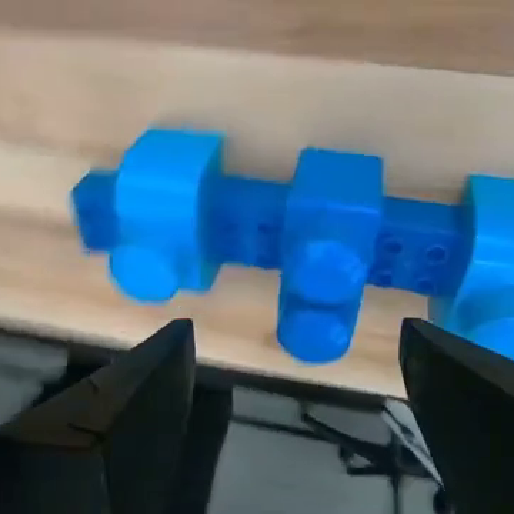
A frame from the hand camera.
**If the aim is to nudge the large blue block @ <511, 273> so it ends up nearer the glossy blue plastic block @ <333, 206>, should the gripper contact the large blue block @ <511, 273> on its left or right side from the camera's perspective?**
right

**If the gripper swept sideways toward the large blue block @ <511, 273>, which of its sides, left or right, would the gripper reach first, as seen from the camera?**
left

